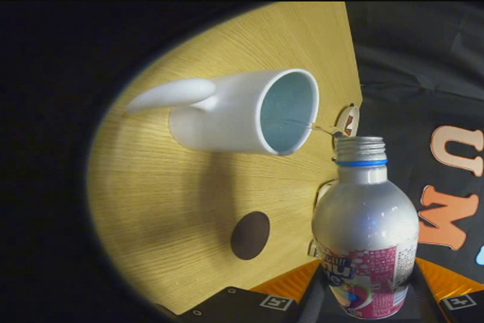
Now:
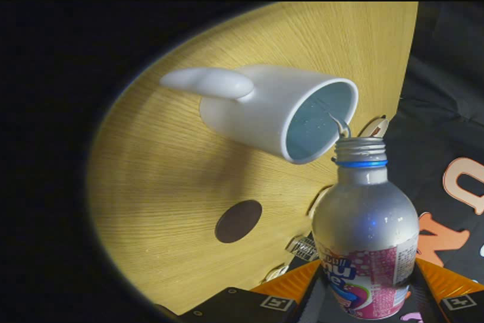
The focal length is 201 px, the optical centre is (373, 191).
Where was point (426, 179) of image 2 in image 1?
[415, 154]
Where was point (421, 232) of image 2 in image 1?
[430, 208]
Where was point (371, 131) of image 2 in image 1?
[345, 120]
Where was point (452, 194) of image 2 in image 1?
[445, 162]
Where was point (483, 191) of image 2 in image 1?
[474, 153]
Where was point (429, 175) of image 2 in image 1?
[416, 150]
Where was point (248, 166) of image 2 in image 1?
[239, 178]
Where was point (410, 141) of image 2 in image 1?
[385, 122]
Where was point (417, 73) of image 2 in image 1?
[367, 58]
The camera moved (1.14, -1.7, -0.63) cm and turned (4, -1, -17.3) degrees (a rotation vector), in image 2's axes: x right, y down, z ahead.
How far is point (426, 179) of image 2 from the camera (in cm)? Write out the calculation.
Same point in image 1: (415, 154)
Lens distortion: too large to triangulate
Depth ~ 89.4 cm
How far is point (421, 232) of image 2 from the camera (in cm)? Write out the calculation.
Same point in image 1: (430, 208)
Lens distortion: too large to triangulate
Depth ~ 83.3 cm
